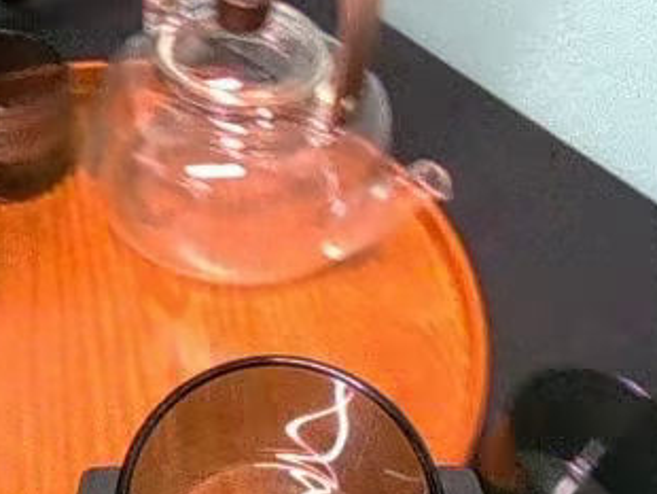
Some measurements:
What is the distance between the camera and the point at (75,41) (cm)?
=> 52.5 cm
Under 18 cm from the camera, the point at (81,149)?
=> no
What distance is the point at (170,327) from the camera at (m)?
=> 0.365 m
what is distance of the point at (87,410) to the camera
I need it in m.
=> 0.328 m
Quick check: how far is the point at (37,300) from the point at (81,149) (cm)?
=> 10.3 cm
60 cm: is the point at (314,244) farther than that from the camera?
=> no
